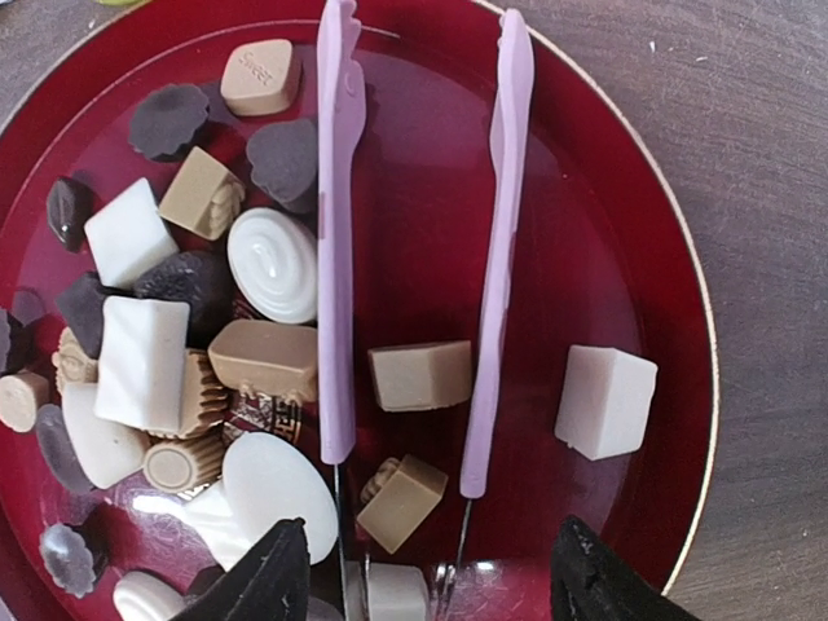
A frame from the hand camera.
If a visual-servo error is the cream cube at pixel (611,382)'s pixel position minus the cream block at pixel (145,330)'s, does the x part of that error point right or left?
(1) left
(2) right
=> 2
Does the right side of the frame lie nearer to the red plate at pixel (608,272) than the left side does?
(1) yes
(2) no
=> 1
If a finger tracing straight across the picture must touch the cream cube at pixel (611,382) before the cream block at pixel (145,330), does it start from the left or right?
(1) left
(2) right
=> 2
